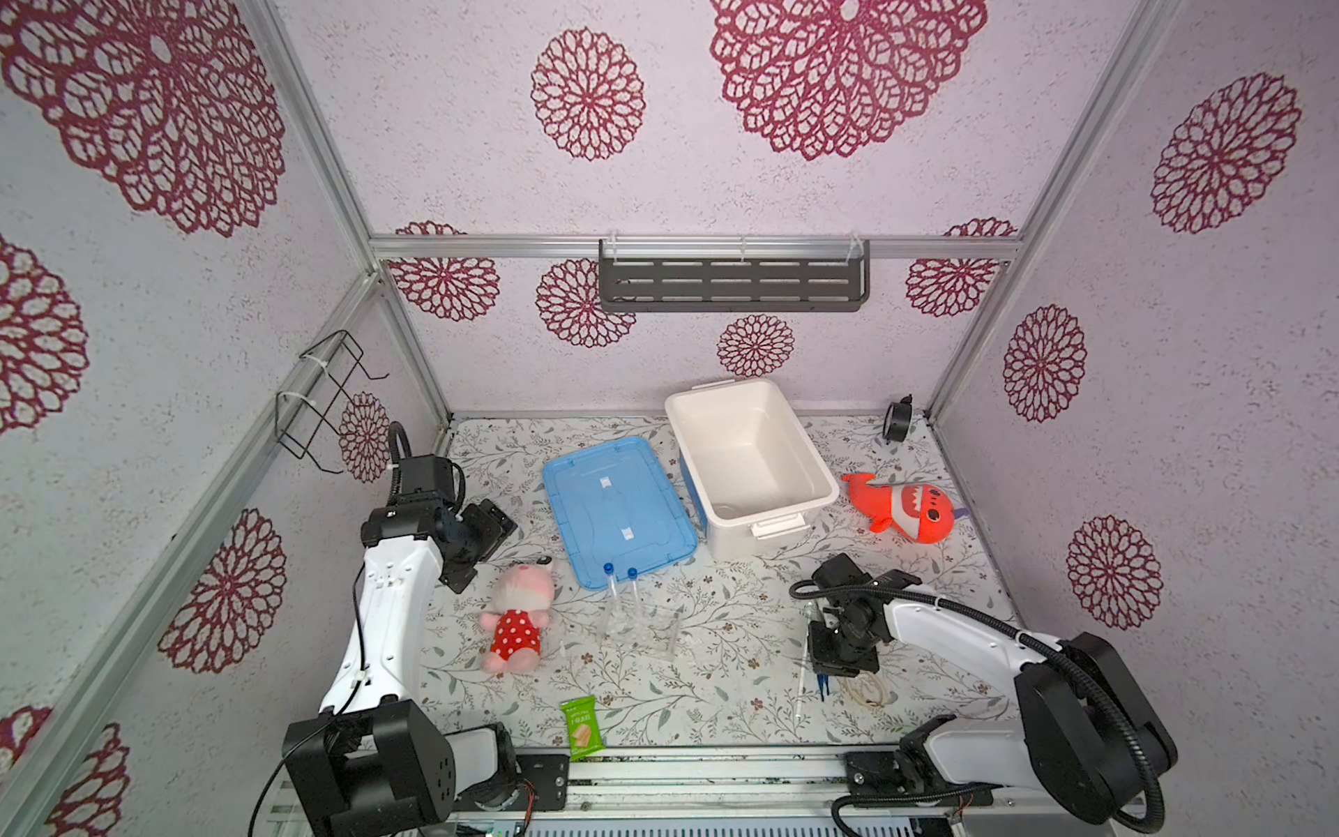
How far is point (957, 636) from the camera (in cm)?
53.2
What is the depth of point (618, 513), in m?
1.03
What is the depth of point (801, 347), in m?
1.16
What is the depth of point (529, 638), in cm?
84.3
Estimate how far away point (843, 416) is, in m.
1.25
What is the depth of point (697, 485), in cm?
89.3
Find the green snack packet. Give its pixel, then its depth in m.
(585, 737), 0.786 m
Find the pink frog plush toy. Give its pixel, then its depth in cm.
(519, 617), 85.7 cm
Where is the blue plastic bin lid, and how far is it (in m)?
(616, 514), 1.035 m
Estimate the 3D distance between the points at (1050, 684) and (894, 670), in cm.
45.9
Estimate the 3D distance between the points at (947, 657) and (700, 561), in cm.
50.1
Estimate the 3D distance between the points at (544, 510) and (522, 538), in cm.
7.5
